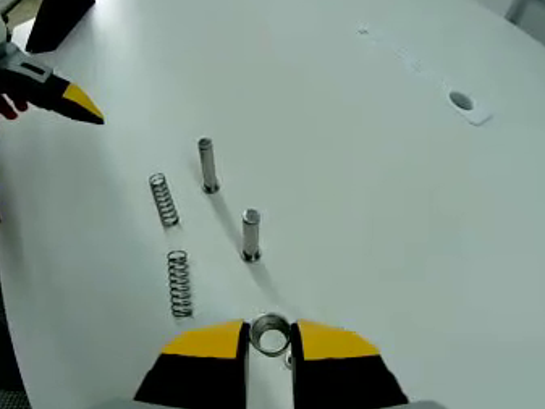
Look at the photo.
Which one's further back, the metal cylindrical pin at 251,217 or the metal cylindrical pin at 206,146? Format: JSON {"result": "metal cylindrical pin at 206,146"}
